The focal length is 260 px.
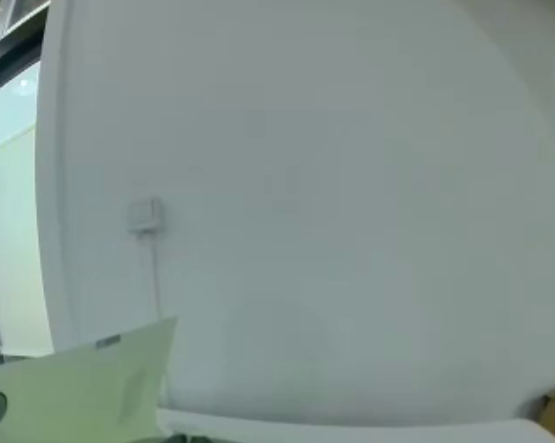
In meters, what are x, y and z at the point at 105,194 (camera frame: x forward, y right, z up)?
(0.630, -0.453, 0.100)

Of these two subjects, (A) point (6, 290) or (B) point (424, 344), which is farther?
(A) point (6, 290)

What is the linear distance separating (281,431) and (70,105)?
3.570ft

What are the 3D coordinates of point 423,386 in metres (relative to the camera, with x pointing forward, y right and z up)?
(0.535, 0.372, -0.352)

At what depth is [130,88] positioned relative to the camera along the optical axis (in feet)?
2.23

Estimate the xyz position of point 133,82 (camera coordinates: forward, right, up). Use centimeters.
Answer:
(68.3, -37.5, 42.5)

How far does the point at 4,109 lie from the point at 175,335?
69.48 inches

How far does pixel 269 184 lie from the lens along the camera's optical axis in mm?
622

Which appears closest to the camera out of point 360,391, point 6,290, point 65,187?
point 360,391

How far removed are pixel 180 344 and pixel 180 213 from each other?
32.8 centimetres

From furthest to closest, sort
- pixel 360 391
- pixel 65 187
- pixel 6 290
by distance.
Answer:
1. pixel 6 290
2. pixel 65 187
3. pixel 360 391

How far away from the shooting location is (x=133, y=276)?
1.936 feet

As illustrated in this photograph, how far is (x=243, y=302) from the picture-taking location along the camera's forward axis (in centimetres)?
57.5

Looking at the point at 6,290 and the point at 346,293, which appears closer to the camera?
the point at 346,293

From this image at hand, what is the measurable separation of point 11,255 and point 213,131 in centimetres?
124.9

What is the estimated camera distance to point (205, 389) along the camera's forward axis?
536mm

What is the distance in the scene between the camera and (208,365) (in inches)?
21.57

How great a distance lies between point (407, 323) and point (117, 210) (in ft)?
2.50

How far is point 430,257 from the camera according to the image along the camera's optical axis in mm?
591

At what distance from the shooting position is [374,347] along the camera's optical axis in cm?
55.4

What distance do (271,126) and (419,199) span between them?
368 millimetres

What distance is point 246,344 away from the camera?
557 millimetres
